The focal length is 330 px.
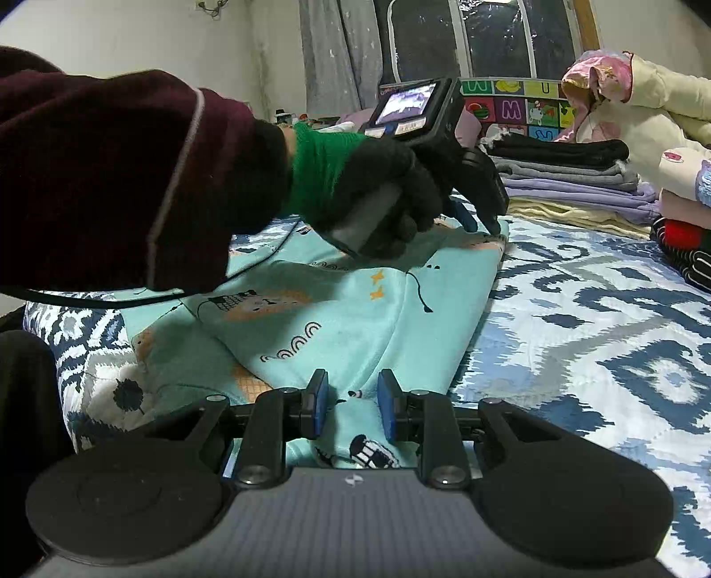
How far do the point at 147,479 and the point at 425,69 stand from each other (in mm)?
2011

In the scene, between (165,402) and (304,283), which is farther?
(304,283)

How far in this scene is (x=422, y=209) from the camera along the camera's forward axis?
0.26m

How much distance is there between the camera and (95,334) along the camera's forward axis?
25.3 cm

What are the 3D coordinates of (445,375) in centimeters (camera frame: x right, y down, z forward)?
(4.3, 3.4, 14.3)

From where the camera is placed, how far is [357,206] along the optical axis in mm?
235

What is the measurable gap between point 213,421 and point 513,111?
1.84 m

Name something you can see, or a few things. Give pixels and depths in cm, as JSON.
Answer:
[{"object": "mint garment", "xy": [347, 311], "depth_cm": 20.4}]

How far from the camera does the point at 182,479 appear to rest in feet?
0.16

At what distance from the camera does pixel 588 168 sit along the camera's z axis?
337 millimetres

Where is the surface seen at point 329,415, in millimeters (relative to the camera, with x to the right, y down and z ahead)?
(-8, 44, 120)

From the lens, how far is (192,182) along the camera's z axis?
14.5cm

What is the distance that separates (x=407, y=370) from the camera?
144 millimetres

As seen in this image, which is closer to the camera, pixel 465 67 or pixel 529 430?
pixel 529 430

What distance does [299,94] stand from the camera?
193.8cm

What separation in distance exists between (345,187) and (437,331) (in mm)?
118

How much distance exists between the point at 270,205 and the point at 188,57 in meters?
2.21

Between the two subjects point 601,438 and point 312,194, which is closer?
point 601,438
